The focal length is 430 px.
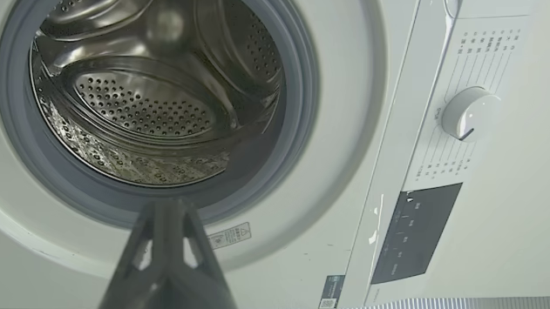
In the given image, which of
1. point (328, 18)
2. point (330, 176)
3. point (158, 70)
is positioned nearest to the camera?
point (328, 18)

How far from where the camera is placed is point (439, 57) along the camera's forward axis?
477 mm

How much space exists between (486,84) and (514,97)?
55 millimetres

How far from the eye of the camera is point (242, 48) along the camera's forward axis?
31.35 inches

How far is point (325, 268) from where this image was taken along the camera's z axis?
591 millimetres

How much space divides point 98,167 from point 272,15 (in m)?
0.29

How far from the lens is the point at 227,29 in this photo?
0.78 metres

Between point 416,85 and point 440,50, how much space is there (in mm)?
39

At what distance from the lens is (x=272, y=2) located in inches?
16.81

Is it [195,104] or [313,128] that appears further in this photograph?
[195,104]

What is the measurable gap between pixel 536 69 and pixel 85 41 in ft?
2.28

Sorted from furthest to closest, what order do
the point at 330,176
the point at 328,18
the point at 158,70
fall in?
the point at 158,70
the point at 330,176
the point at 328,18

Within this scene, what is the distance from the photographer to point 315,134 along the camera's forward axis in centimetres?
50.4

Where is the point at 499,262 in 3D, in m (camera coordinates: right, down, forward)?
(0.326, 0.162, 0.700)

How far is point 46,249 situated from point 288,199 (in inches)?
12.67

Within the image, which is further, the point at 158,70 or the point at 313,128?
the point at 158,70

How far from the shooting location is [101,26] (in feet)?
2.52

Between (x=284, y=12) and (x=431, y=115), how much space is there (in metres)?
0.20

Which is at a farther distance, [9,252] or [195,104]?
[195,104]

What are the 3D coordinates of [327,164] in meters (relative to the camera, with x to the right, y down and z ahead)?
(0.057, 0.013, 0.526)

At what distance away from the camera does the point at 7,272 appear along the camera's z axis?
51.4 centimetres

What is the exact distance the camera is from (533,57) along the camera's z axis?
52.3 cm

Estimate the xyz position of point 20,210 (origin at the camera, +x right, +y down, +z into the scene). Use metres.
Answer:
(-0.319, 0.069, 0.489)
